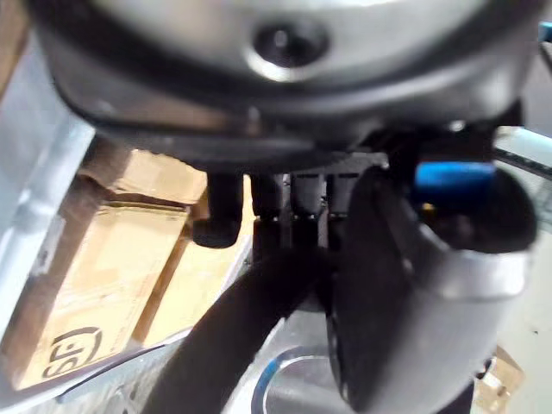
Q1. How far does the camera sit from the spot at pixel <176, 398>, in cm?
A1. 7.3 centimetres

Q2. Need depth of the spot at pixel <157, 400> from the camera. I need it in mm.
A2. 75 millimetres

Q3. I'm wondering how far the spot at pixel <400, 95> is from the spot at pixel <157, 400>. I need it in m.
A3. 0.098 metres

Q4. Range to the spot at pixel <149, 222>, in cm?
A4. 33.5 centimetres

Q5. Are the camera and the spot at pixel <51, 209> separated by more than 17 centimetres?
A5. Yes

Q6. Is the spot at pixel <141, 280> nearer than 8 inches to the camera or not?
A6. No

